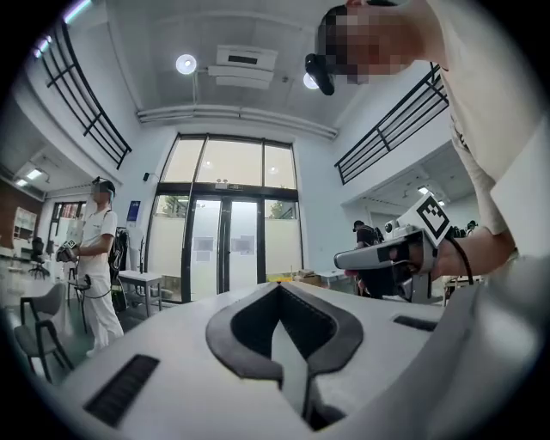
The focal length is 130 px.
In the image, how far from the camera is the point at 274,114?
3.172 metres

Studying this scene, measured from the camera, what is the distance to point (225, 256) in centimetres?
265.6

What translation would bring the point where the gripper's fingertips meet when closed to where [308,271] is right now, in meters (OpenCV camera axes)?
(0.663, 1.041, 2.369)

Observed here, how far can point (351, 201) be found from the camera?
10.697 ft

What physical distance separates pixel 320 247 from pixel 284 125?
12.188 feet

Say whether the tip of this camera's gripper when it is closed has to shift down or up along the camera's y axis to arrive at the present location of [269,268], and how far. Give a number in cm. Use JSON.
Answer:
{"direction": "down", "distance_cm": 109.3}

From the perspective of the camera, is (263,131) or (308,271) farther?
(263,131)

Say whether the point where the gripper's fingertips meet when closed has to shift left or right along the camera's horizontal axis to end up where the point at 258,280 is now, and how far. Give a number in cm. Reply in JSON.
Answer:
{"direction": "left", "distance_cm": 39.7}

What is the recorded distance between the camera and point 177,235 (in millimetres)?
2531

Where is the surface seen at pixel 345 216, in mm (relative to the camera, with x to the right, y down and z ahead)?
(1953, -35, 3413)

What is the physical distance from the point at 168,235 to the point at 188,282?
1.143 metres

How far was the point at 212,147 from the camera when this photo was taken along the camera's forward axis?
332.2 cm

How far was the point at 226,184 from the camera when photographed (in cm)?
298.5

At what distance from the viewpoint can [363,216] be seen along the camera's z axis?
362.7 cm

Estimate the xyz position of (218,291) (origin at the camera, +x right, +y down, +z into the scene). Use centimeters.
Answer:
(-121.3, 156.6, 241.2)

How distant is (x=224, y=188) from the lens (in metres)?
2.944

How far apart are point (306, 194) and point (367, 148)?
6.615ft

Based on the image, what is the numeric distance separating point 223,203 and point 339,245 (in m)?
3.071

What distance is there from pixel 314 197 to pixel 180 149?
13.503 feet

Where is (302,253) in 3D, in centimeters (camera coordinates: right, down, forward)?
(66.2, 85.6, 308.0)

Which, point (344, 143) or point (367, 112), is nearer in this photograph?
point (367, 112)

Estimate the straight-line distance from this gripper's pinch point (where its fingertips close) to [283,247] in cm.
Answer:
301.8

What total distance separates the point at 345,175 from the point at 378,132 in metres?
1.467

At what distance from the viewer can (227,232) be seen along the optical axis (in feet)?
9.185

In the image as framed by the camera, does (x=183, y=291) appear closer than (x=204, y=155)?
Yes
